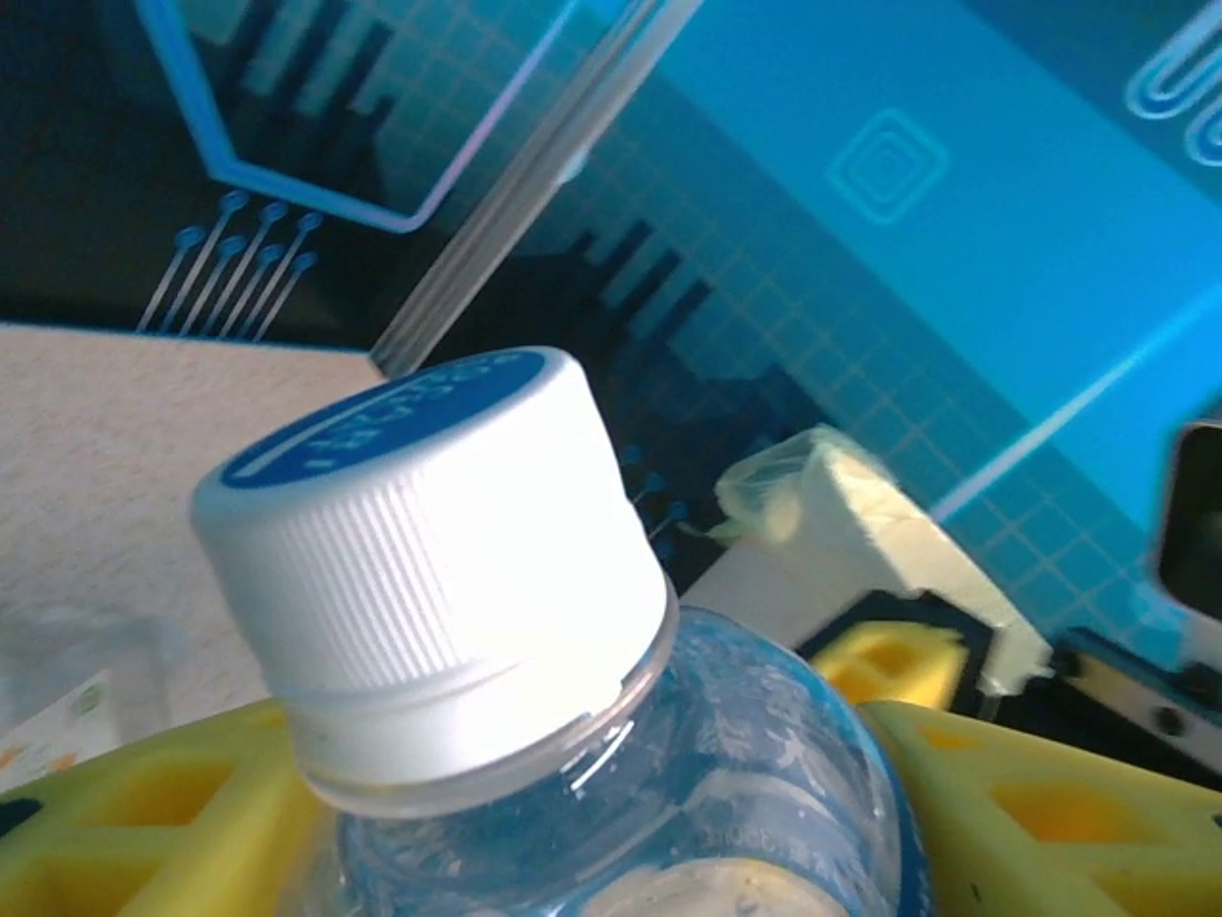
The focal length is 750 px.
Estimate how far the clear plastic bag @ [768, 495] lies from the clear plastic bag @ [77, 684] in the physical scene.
35.7 centimeters.
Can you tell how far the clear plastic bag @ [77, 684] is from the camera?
28.5 centimeters.
